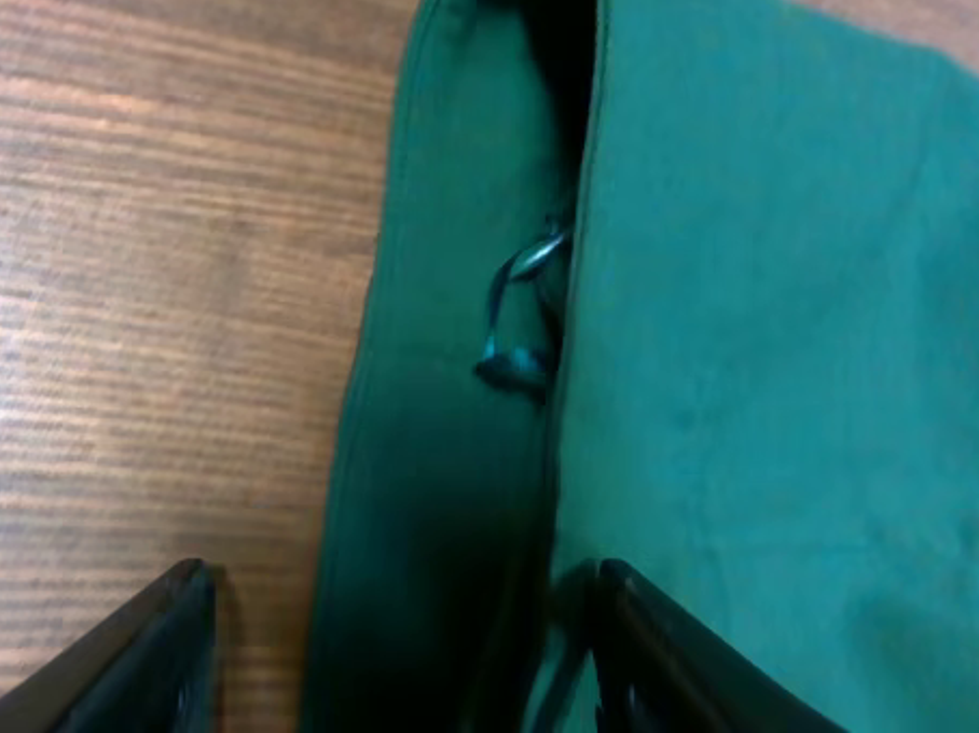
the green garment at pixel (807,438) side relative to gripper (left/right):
right
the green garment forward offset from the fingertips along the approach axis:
0.053 metres
